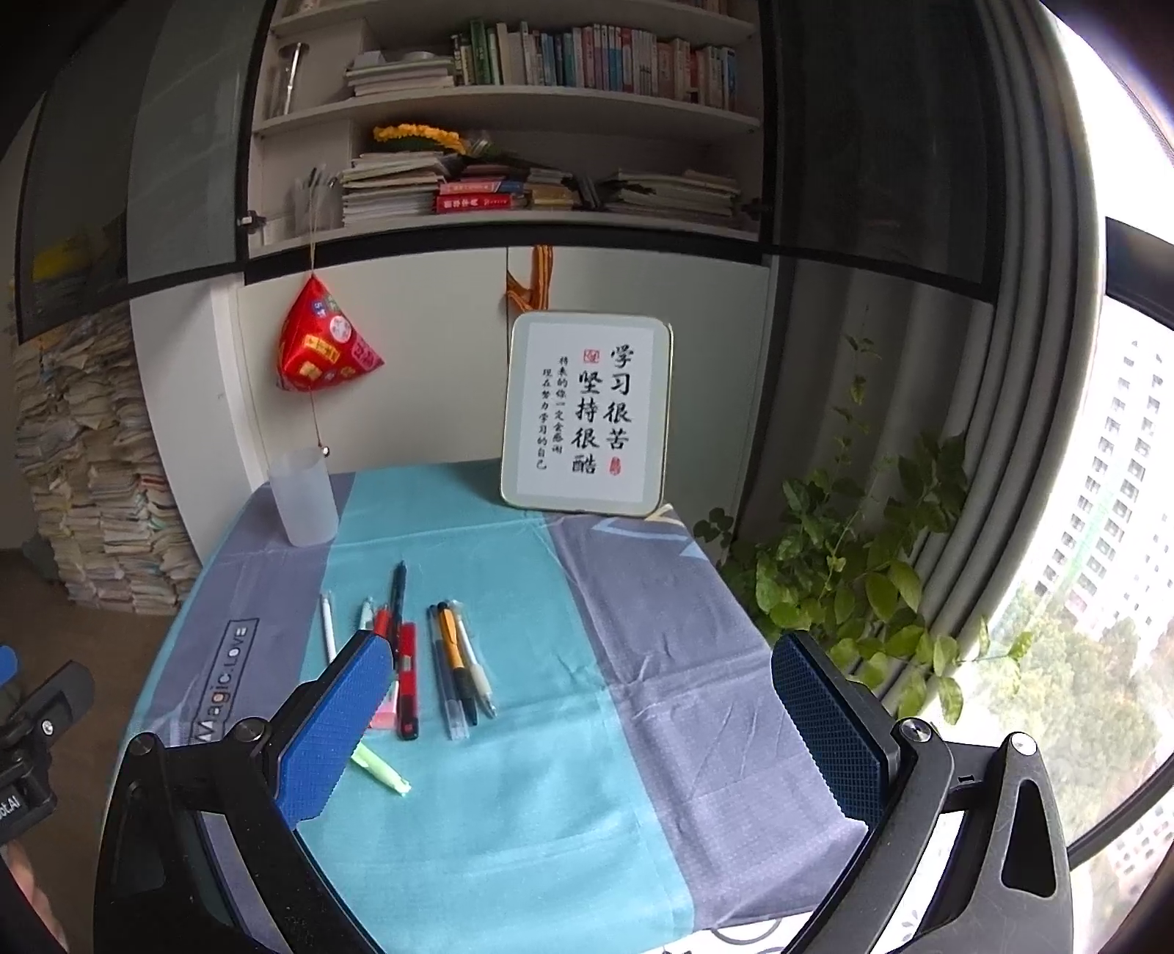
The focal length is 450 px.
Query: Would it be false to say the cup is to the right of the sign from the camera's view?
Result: yes
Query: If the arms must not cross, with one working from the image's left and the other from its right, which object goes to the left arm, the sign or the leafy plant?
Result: the sign
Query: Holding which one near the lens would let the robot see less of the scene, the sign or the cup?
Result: the sign
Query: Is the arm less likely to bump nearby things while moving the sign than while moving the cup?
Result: no
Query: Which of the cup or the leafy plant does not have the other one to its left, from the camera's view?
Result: the cup
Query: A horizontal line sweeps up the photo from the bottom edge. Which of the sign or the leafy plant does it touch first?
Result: the leafy plant
